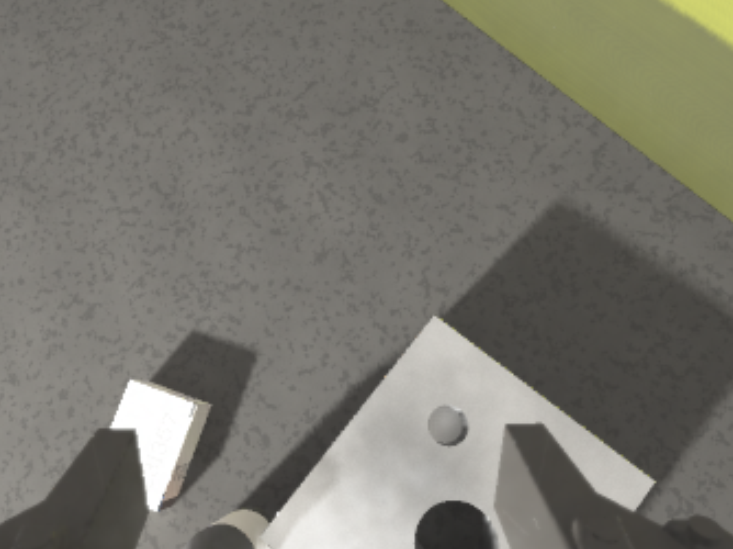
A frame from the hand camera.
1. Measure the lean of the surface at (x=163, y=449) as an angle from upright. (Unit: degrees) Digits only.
90
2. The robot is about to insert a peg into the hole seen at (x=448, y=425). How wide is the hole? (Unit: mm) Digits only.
25
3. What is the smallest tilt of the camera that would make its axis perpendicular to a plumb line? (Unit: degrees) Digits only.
76
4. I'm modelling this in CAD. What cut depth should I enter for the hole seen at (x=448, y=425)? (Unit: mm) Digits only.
37
